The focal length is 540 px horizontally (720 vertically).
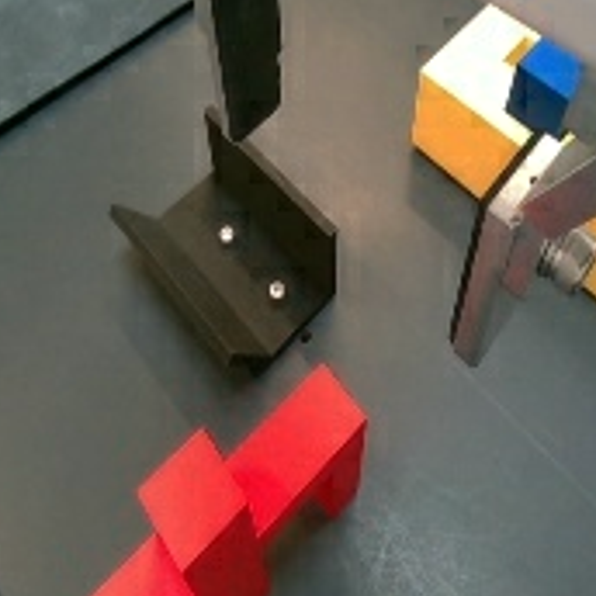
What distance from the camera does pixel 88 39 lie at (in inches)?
18.24

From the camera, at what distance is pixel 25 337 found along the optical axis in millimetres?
353

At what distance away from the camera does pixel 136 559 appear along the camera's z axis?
0.221 metres

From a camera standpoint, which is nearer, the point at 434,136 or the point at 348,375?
the point at 348,375

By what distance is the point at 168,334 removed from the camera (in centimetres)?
35.0

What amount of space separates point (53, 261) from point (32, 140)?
0.332 ft

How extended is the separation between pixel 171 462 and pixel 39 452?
0.153 meters

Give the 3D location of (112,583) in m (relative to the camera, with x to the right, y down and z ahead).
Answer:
(-0.074, 0.086, 0.217)

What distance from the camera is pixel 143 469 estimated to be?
0.310 metres

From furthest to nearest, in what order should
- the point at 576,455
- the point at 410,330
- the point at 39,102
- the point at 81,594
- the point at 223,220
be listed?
the point at 39,102 > the point at 223,220 > the point at 410,330 > the point at 576,455 > the point at 81,594

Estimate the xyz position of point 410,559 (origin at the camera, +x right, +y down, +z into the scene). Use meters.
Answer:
(0.060, 0.104, 0.281)

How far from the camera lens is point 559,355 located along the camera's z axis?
0.331 meters

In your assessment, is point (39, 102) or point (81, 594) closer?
point (81, 594)

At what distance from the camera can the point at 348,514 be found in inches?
11.56

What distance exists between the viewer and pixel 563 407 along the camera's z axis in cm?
31.5

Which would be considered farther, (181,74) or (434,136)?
(181,74)

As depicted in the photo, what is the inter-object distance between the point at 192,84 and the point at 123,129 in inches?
2.53

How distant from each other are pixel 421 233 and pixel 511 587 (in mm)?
183

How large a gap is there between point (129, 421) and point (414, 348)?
0.176m

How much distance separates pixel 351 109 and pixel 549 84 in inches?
6.30

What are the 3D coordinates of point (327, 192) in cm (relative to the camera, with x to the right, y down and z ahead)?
(2.2, -5.8, 39.9)

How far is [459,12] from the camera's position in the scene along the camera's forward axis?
49.2 centimetres

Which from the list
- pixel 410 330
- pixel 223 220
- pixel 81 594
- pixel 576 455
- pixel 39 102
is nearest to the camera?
pixel 81 594
